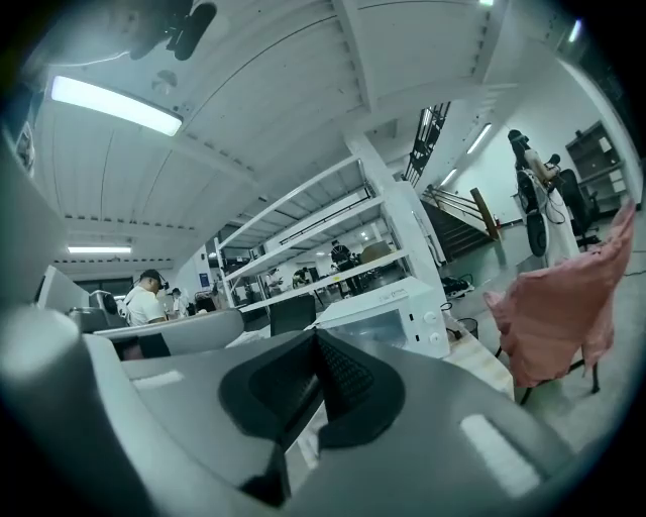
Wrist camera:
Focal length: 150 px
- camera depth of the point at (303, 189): 1.28 m
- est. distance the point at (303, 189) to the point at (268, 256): 0.71 m
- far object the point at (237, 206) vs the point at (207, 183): The point at (237, 206)
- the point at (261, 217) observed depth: 1.47 m
